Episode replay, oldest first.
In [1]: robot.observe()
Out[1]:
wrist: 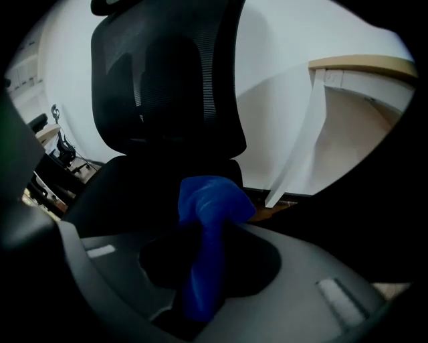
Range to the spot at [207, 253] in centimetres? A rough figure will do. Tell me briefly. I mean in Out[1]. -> The camera sees the spot at [207, 253] at a depth of 8 centimetres.
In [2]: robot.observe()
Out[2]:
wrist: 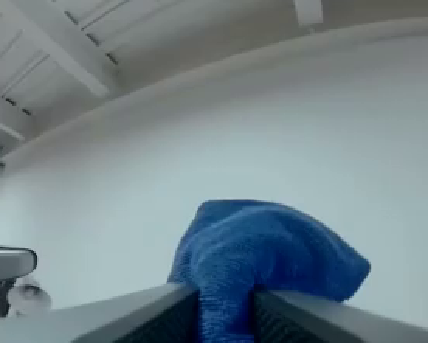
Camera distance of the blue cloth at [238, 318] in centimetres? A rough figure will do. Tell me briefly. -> The distance from the camera to the blue cloth at [238, 318] is 9 centimetres.
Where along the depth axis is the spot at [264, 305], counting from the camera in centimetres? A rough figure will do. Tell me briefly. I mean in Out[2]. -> Along the camera's viewing axis, the spot at [264, 305] is 8 centimetres out.
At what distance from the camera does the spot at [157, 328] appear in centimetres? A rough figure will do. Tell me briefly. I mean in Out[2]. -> The camera sees the spot at [157, 328] at a depth of 7 centimetres.
